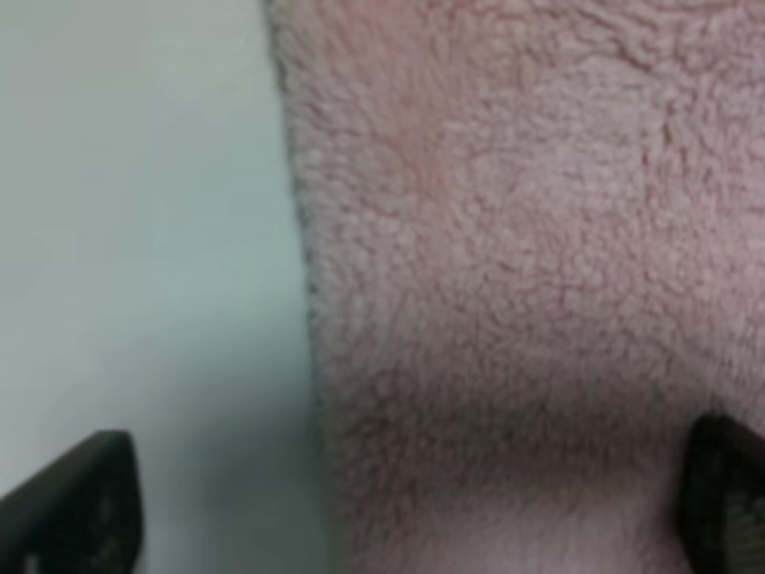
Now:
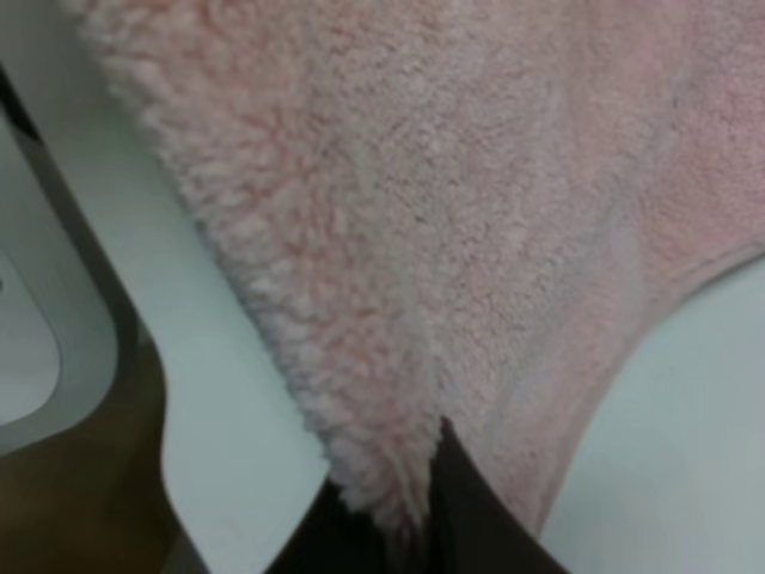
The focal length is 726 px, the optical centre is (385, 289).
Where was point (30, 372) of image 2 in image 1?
out of view
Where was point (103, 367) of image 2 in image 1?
out of view
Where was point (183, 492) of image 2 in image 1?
out of view
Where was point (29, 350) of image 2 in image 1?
out of view
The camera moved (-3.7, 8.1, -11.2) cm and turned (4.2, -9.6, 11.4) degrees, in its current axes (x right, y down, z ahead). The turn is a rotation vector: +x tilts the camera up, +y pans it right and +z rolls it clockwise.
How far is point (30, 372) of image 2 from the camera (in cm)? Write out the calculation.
Same point in image 1: out of view, so can't triangulate
Depth ≈ 26.0 cm
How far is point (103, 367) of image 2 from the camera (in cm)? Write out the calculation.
Same point in image 1: out of view, so can't triangulate
Depth ≈ 25.8 cm
